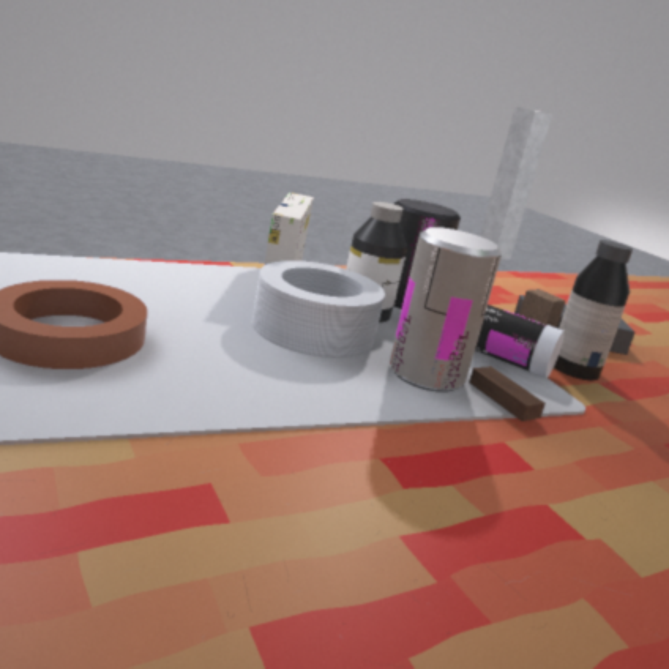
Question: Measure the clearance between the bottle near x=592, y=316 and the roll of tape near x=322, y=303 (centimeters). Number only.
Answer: 18.2

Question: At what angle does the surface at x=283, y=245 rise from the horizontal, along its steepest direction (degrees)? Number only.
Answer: 90

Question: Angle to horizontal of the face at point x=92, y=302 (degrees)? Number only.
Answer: 90

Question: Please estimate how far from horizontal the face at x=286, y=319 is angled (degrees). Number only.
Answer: 90

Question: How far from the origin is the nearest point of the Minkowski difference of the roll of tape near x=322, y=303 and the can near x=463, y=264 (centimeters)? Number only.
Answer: 2.4

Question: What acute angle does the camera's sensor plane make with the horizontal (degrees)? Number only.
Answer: 68

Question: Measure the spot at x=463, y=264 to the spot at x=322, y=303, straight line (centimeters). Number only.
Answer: 11.9

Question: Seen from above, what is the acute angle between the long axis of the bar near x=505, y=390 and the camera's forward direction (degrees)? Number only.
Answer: 34

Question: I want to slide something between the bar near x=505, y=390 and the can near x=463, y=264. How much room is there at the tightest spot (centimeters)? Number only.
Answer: 0.4

